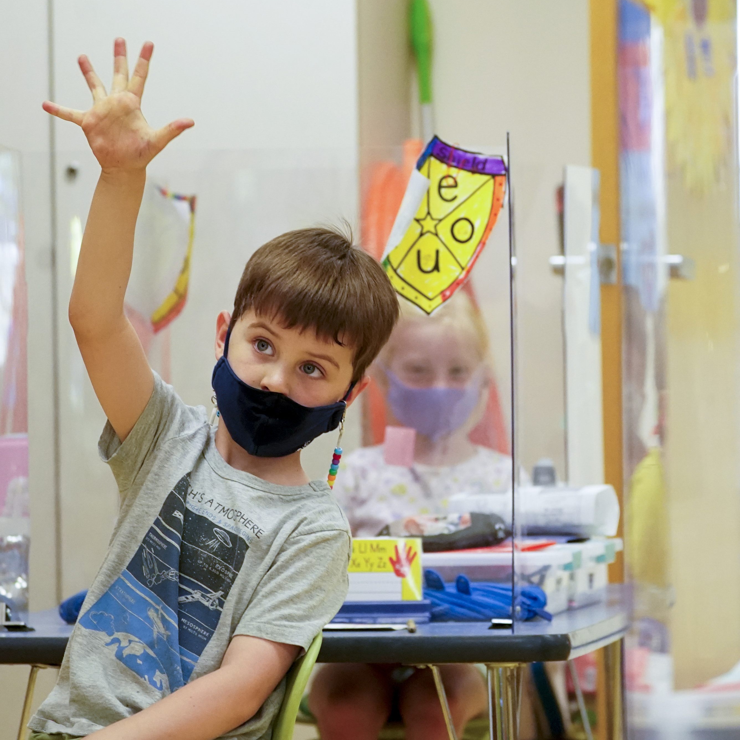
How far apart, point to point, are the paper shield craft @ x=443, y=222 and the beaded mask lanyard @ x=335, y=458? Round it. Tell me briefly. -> Around 0.4 meters, point to point.
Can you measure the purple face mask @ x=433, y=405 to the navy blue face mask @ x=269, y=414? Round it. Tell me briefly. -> Around 0.5 meters.
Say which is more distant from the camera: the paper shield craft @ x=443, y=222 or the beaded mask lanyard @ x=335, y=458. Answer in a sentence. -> The paper shield craft, it's more distant.
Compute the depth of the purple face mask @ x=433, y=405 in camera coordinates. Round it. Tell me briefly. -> Roughly 2.0 meters.
